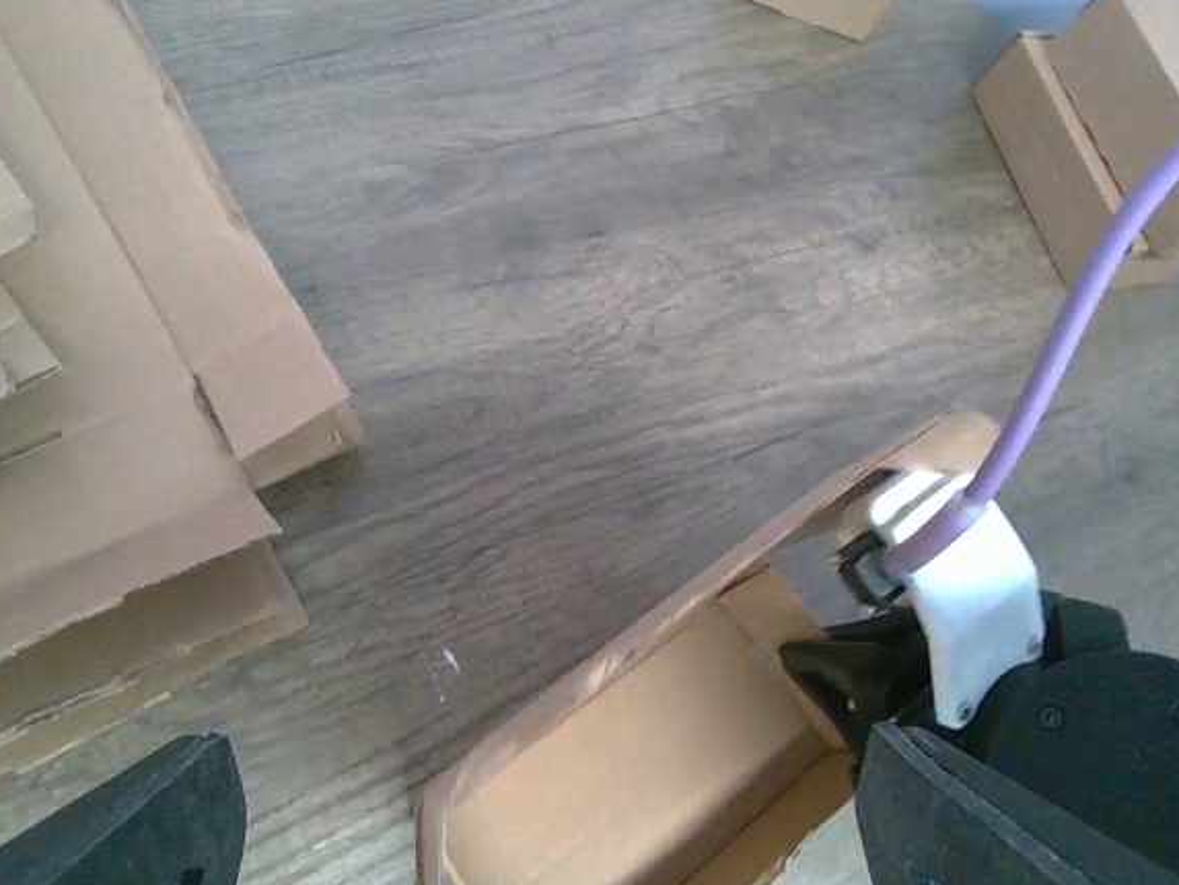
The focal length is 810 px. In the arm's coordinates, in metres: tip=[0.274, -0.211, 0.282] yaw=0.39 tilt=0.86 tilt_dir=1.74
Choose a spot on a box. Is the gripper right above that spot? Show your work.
Box: at (614, 822)
Going straight down, the gripper lands at: (397, 814)
Gap right in the picture ~ 0.094 m
Gap up in the picture ~ -0.004 m
Picture right, in the arm's axes = (cos(yaw), sin(yaw)) = (cos(0.39), sin(0.39)) = (0.925, 0.380)
Picture up, in the arm's axes = (-sin(yaw), cos(yaw)) = (-0.380, 0.925)
Move = gap right * picture right + gap up * picture up = 0.094 * (0.925, 0.380) + (-0.004) * (-0.380, 0.925) = (0.088, 0.032) m
Target = tip + move = (0.274, -0.211) + (0.088, 0.032) = (0.362, -0.179) m
Length of the move = sqrt(0.088**2 + 0.032**2) = 0.094 m
Lined up (within 0.02 m)? 0.094 >= 0.02, so no
